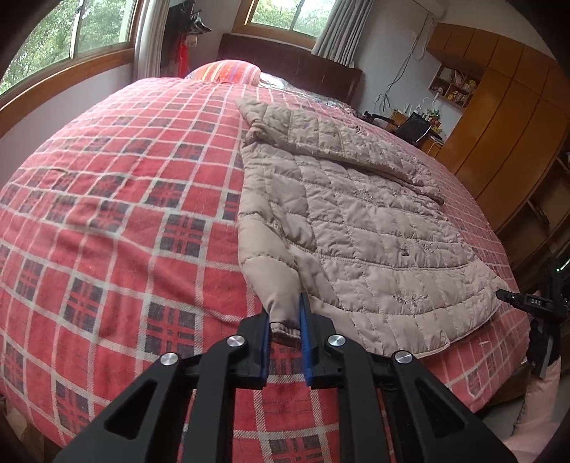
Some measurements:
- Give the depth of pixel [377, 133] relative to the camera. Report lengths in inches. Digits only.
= 26.8
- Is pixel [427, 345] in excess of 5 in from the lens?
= Yes.
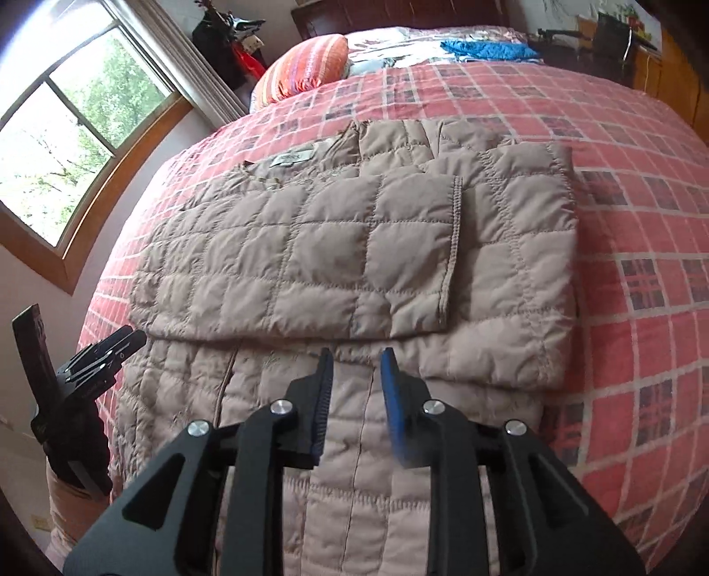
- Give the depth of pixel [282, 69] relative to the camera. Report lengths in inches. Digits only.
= 38.4
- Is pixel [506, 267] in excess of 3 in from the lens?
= Yes.
